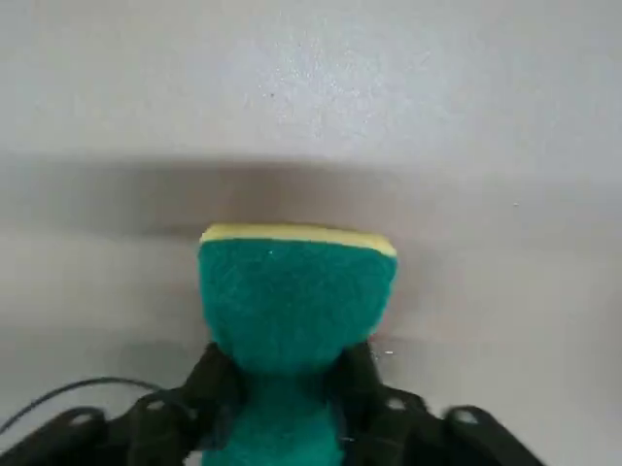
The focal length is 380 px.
The distance from the camera to the sponge at <296, 302> is twelve centimetres.
The Euclidean distance from the point at <471, 230> to the sponge at <296, 302> measures eight centimetres.
The camera is separated from the point at <410, 224> by sixteen centimetres.
Between the point at <233, 70> and the point at <95, 370>, the greater distance from the camera belongs to the point at <95, 370>.
The real-world distance between the point at <233, 70> and the point at <95, 370> is approximately fourteen centimetres.
The estimated depth of the point at <107, 381> from the camera is sixteen centimetres.
The camera sees the point at <83, 199> at a depth of fifteen centimetres.
